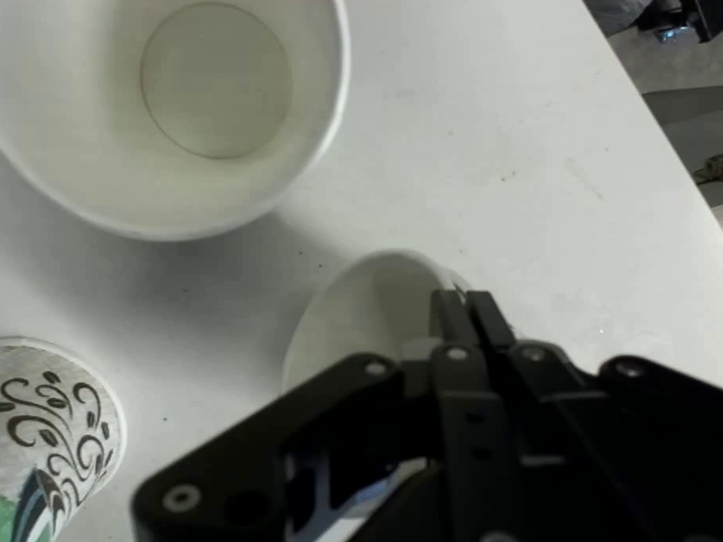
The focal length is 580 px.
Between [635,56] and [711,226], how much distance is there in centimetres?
95.6

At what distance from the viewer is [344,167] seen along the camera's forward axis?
256mm

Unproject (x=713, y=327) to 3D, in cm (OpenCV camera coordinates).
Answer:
(17.9, 2.9, 29.6)

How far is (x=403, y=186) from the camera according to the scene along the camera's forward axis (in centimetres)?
26.1

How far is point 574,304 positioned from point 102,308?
0.222 metres

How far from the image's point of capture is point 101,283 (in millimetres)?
256

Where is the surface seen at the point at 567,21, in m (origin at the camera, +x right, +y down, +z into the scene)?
(0.089, -0.108, 0.252)

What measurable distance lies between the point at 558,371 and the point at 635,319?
0.632 feet

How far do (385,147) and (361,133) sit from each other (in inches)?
0.48

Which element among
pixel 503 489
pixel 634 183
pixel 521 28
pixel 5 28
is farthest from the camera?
pixel 634 183

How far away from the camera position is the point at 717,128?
0.435m

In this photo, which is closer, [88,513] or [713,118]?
[88,513]

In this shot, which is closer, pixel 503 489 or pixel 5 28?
pixel 503 489

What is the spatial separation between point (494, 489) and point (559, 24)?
0.756 feet

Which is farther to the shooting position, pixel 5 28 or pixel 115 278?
pixel 115 278

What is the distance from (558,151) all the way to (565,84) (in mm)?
29

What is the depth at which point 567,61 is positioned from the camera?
0.840ft

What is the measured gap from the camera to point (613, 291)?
0.285 metres

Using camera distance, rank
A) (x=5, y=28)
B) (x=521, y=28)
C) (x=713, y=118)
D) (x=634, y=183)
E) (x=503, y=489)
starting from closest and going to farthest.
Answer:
(x=503, y=489)
(x=5, y=28)
(x=521, y=28)
(x=634, y=183)
(x=713, y=118)

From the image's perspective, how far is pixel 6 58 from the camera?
145mm

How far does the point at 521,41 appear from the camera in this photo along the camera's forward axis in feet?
0.826

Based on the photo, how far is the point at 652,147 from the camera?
27.0cm

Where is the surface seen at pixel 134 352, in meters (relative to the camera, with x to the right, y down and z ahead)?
(-0.105, 0.038, 0.265)
